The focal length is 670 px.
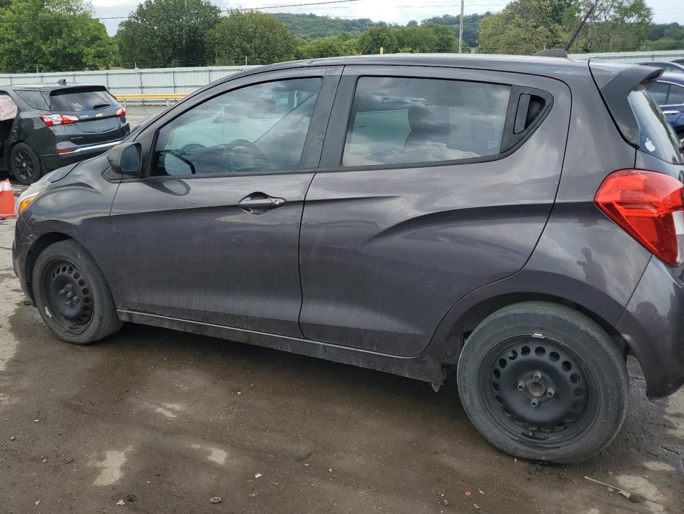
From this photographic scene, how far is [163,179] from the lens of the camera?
3985 millimetres

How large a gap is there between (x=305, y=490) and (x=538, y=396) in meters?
1.15

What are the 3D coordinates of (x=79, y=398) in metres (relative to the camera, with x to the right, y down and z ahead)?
(-1.54, 0.83, 3.87)

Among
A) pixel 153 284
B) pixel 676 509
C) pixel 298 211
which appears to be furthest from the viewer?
pixel 153 284

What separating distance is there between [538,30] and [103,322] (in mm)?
78734

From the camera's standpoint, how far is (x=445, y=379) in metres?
4.16

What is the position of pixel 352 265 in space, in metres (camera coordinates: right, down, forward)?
(0.05, 0.04, 3.35)

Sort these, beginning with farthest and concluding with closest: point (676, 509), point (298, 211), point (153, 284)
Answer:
point (153, 284), point (298, 211), point (676, 509)

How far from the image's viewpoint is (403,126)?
333 cm

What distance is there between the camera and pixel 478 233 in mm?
3050

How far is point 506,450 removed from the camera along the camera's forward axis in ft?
10.5

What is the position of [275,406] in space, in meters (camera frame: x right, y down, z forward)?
(-0.38, 0.84, 3.74)

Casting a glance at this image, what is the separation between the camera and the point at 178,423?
11.7ft

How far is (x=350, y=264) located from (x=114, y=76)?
40.4 m

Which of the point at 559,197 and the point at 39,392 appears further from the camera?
the point at 39,392

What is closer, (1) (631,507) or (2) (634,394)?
(1) (631,507)

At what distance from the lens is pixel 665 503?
2.86 m

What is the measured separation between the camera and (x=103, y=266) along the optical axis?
4.25 metres

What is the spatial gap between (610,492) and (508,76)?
1.94m

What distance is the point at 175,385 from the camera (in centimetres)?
402

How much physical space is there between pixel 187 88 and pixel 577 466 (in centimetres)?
3794

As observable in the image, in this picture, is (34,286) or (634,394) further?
(34,286)

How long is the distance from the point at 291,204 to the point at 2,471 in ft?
6.25
